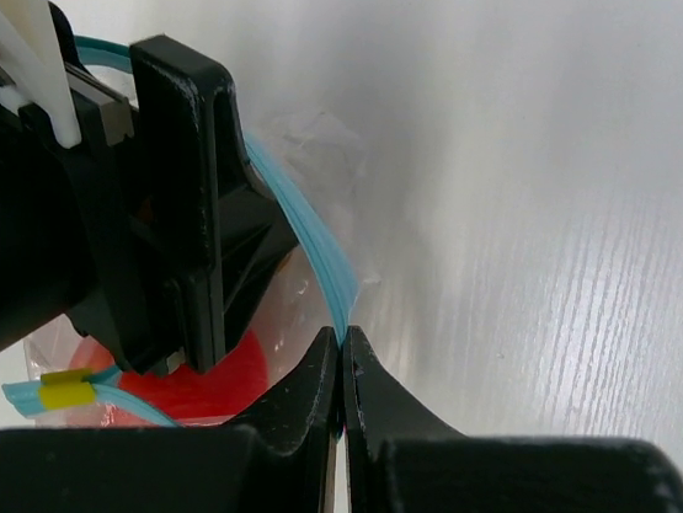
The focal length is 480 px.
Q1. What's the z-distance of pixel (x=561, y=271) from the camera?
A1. 20.4 cm

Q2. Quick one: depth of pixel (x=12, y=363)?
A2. 29.1 cm

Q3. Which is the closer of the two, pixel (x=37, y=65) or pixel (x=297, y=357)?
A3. pixel (x=37, y=65)

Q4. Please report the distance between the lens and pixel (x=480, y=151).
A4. 21.4 cm

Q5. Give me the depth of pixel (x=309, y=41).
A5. 23.6 cm

